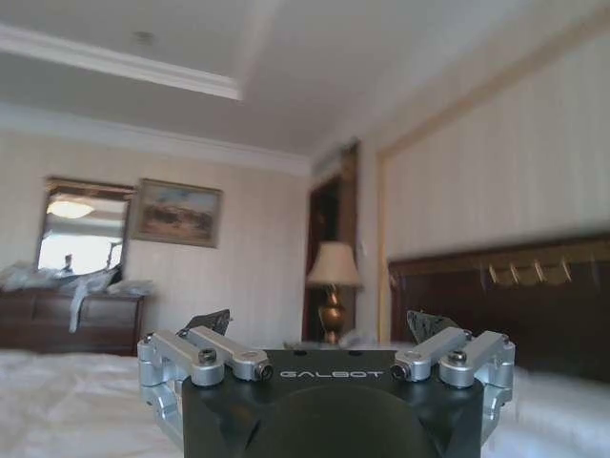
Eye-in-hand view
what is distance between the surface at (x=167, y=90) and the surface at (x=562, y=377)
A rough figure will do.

The 3D distance between the surface at (x=167, y=90) and the surface at (x=562, y=377) comes to 3.1 m.

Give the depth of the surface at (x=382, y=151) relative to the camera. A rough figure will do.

The depth of the surface at (x=382, y=151) is 2.8 m.

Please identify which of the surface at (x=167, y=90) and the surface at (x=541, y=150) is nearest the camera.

In this photo, of the surface at (x=167, y=90) and the surface at (x=541, y=150), the one closer to the camera is the surface at (x=541, y=150).

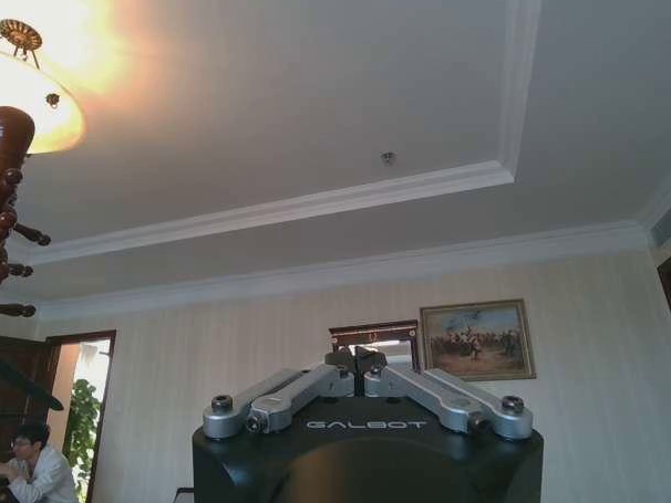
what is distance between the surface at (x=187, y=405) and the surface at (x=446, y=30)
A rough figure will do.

The 3D distance between the surface at (x=187, y=405) and the surface at (x=446, y=30) comes to 3.7 m.

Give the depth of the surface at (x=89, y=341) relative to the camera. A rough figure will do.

The depth of the surface at (x=89, y=341) is 4.6 m.

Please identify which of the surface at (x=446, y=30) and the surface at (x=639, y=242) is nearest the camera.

In this photo, of the surface at (x=446, y=30) and the surface at (x=639, y=242), the one closer to the camera is the surface at (x=446, y=30).

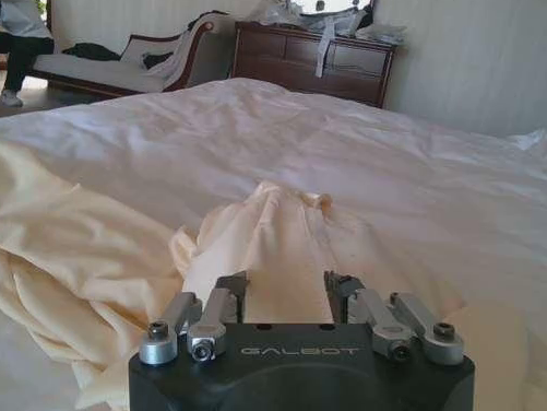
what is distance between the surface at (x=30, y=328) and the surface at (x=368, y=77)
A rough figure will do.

The 3D distance between the surface at (x=30, y=328) and the surface at (x=368, y=77) comes to 3.0 m.

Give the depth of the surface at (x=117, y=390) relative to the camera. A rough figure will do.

The depth of the surface at (x=117, y=390) is 0.2 m.

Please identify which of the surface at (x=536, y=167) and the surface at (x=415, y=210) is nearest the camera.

In this photo, of the surface at (x=536, y=167) and the surface at (x=415, y=210), the one closer to the camera is the surface at (x=415, y=210).

